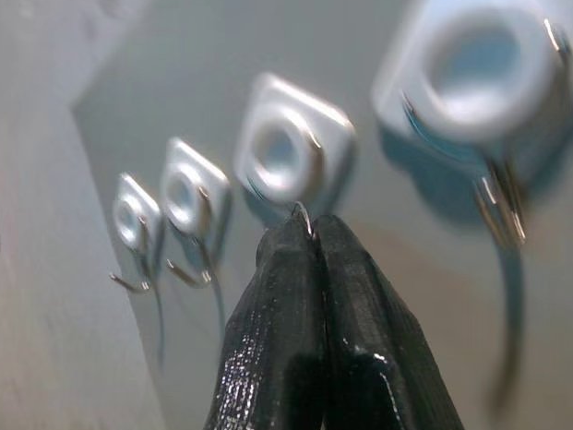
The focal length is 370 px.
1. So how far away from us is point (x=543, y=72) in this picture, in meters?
about 0.074 m
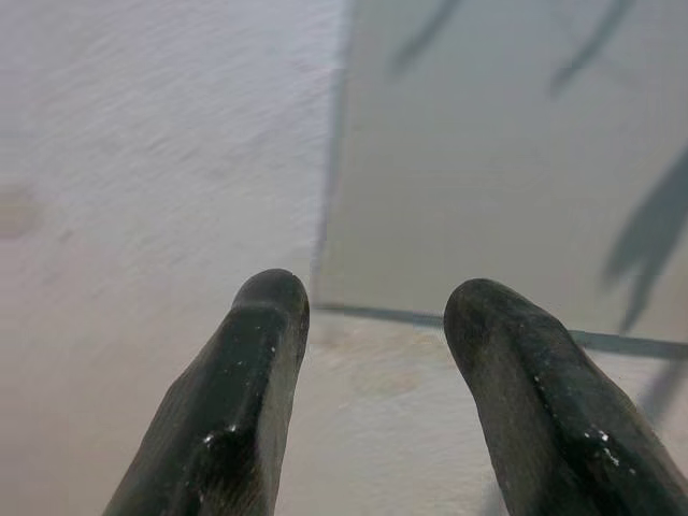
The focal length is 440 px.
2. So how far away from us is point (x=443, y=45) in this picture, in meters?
about 0.173 m
